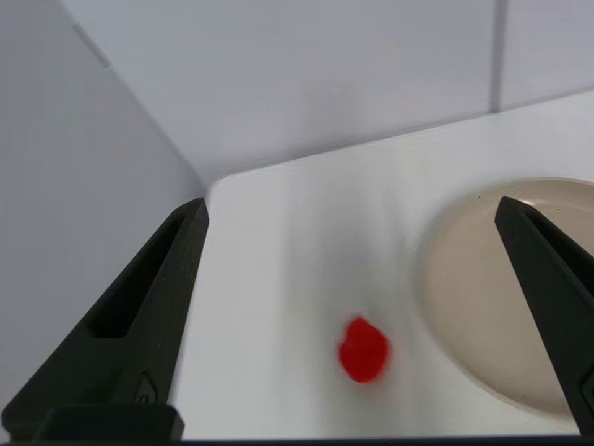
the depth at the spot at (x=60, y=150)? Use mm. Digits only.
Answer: 377
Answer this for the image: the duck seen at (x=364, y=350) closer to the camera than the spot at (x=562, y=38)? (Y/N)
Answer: Y
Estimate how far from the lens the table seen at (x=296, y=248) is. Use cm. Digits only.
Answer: 45.0
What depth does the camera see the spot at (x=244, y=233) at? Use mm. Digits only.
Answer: 489
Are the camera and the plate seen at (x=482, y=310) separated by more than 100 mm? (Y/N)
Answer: Y
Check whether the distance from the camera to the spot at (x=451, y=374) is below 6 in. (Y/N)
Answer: N
